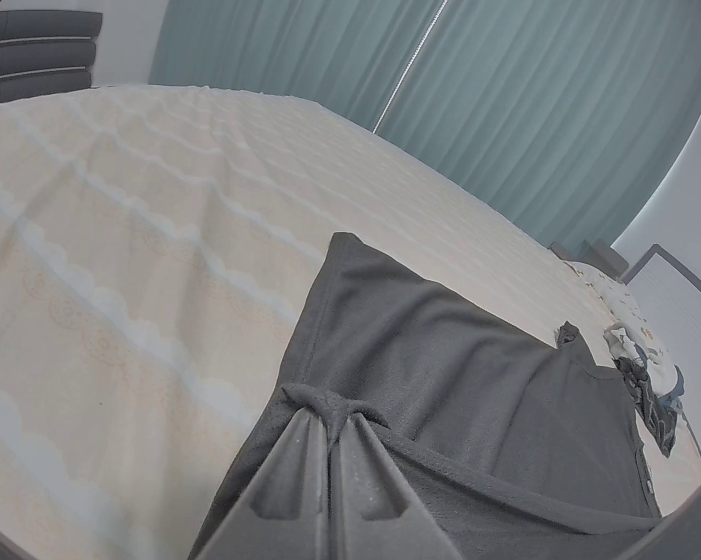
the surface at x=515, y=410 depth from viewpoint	204 millimetres.
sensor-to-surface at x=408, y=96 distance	1322 millimetres.
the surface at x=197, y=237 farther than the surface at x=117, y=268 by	48 millimetres.
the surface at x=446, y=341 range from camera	221 millimetres.
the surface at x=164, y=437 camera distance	93 millimetres.
